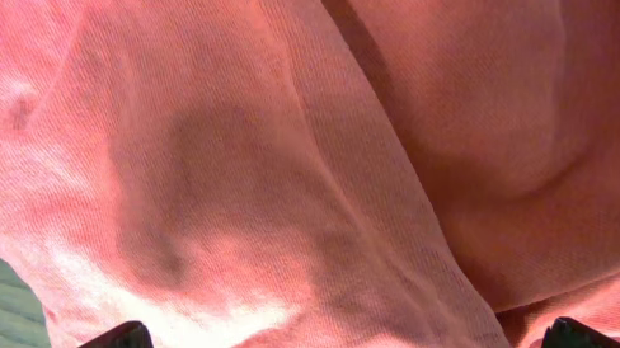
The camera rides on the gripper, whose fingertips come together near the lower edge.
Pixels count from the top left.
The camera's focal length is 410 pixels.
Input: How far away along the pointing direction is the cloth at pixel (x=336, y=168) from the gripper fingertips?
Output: 0.022 m
